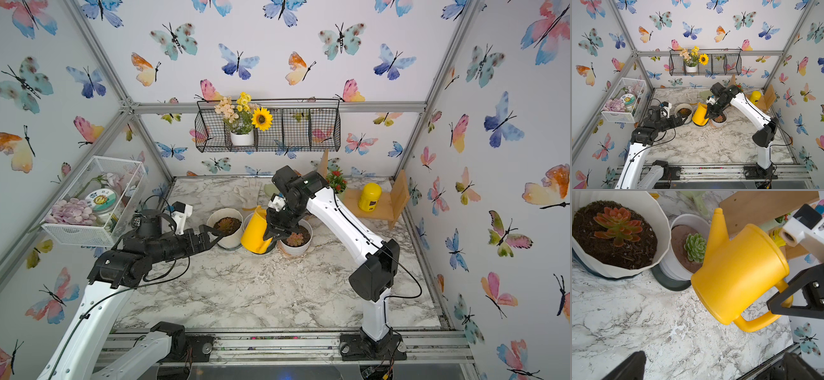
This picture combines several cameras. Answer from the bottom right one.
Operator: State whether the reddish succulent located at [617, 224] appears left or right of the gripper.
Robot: Left.
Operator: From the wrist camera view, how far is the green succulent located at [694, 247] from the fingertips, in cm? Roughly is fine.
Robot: 25 cm.
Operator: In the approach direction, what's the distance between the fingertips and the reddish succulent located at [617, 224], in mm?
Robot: 167 mm.
